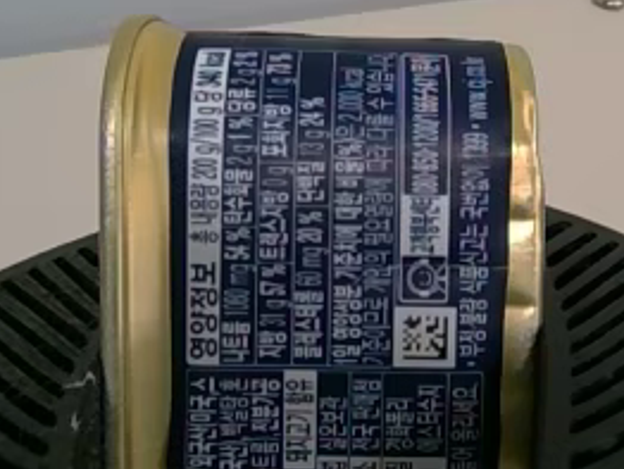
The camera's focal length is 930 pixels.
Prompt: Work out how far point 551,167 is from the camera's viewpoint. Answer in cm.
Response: 29.5

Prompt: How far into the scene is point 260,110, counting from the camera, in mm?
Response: 101

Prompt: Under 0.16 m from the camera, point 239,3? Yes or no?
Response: No

